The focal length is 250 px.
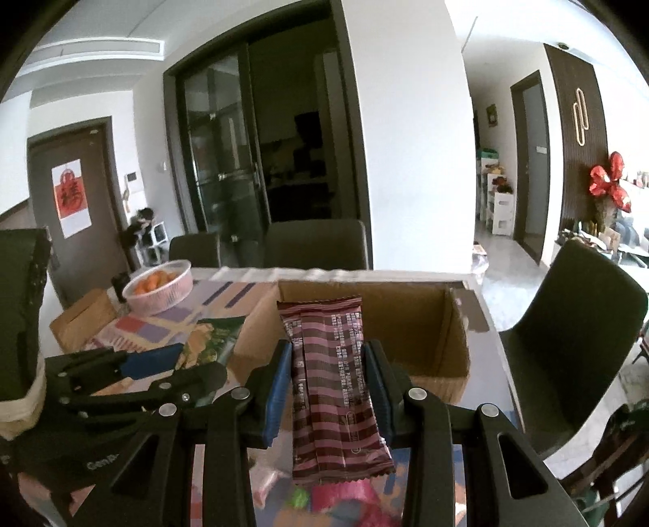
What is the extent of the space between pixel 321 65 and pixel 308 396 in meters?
1.78

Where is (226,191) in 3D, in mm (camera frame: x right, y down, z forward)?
(-785, -679, 1734)

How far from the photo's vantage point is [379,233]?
4.587 ft

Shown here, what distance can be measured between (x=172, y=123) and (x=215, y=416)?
2.31 meters

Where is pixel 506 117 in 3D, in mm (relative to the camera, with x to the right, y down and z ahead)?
(2453, -2232, 2236)

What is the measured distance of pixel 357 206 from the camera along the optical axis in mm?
1481

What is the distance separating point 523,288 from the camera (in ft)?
5.60

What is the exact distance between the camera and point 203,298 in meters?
0.65

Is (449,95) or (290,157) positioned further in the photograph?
(290,157)

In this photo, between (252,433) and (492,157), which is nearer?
(252,433)

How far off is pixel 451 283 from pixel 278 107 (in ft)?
5.11

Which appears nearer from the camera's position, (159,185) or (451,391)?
(451,391)

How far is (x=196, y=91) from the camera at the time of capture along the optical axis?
135.6cm

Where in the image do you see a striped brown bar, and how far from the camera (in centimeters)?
(333, 389), 10.2 centimeters

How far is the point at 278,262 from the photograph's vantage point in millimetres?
872

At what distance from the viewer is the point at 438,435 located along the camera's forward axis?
53 mm

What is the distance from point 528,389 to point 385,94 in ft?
4.56

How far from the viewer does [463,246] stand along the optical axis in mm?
1274
